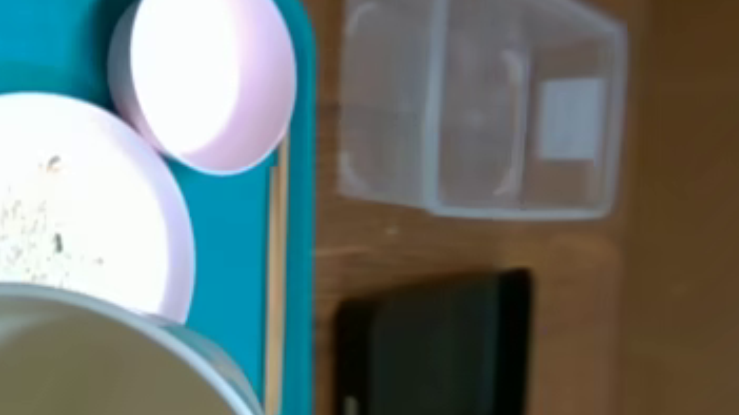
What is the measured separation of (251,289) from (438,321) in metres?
0.244

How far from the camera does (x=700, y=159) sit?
984 millimetres

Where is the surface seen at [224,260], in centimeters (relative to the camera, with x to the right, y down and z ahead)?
(-10.0, 3.6, 45.9)

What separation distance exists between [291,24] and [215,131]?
12.0 centimetres

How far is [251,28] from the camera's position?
41.4 cm

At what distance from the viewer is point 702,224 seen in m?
0.985

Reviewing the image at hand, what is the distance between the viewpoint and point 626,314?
3.427 feet

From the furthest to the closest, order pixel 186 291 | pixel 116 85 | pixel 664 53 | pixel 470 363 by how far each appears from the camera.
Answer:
pixel 664 53 > pixel 470 363 > pixel 186 291 > pixel 116 85

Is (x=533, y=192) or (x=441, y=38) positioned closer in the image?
(x=441, y=38)

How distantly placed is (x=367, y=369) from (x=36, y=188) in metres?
0.290

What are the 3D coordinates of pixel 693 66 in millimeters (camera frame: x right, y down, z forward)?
(428, -185, 988)

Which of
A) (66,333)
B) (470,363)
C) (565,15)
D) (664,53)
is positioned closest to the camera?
(66,333)

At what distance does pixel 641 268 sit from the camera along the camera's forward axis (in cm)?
103.3

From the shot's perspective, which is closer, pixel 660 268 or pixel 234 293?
pixel 234 293

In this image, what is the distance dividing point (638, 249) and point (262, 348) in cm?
71.8

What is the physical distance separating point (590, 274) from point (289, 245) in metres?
0.569

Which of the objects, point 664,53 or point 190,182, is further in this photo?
point 664,53

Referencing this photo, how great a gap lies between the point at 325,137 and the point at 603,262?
57.6cm

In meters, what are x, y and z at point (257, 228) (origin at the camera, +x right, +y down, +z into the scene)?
(-0.080, 0.015, 0.480)

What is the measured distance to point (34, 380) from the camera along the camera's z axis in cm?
12.1

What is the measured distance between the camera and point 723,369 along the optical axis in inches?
38.11

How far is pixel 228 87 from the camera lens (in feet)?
1.350

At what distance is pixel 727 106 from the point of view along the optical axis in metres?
0.963
